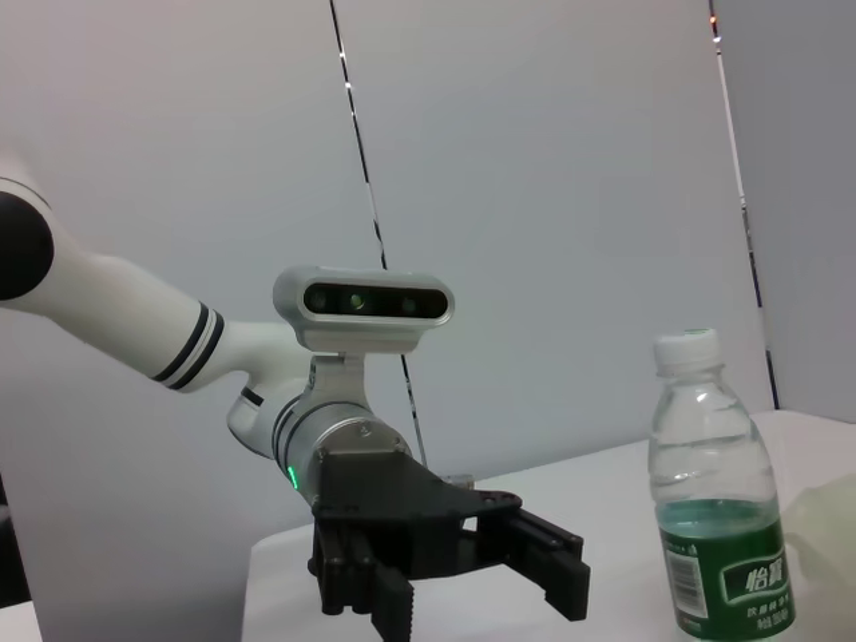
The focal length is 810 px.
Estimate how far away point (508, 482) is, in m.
0.84
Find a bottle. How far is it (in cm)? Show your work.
Position in the image: (710, 507)
Endpoints: (653, 498), (774, 476)
Size in pixels = √((774 − 653)² + (498 − 476)²) = 123 px
Physical size ≈ 5.9 cm
Distance from the camera = focal length × physical size / size in pixels = 810 × 5.9 / 123 = 38.9 cm
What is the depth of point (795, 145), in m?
0.82
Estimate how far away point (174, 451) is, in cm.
81.6
